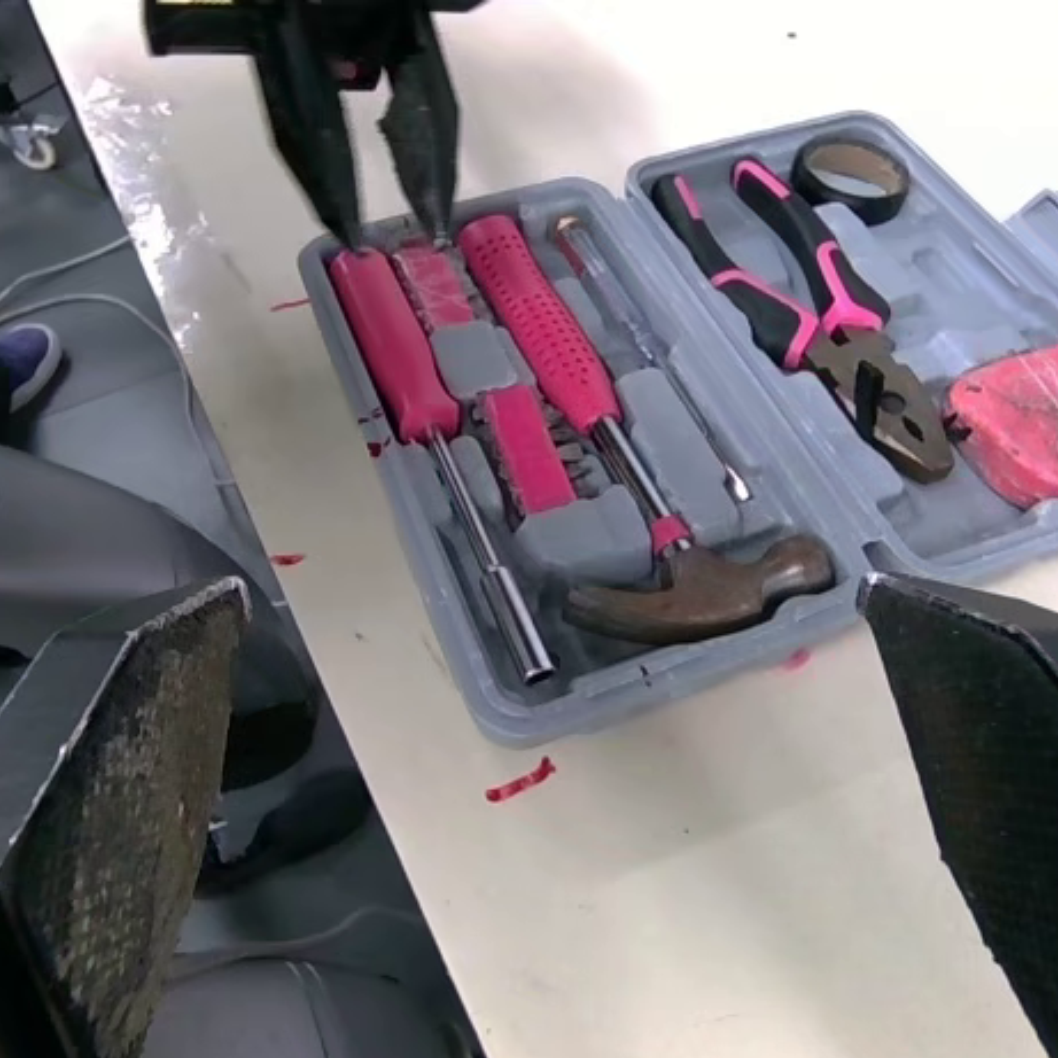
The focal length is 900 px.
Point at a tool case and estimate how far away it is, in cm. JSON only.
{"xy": [981, 288], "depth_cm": 31.2}
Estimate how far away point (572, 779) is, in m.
0.232
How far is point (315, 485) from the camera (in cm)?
28.5
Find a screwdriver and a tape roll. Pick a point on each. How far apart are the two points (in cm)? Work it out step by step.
Screwdriver: pixel (393, 345), depth ≈ 28.9 cm
Tape roll: pixel (852, 173), depth ≈ 33.8 cm
Difference across the image ≈ 18.8 cm
Depth difference = 33.8 - 28.9 = 4.9 cm
Distance = sqrt(difference across the image^2 + depth difference^2) = sqrt(18.8^2 + 4.9^2) = 19.4 cm
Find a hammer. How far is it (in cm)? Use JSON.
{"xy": [710, 595], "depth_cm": 24.3}
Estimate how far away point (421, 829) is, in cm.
22.4
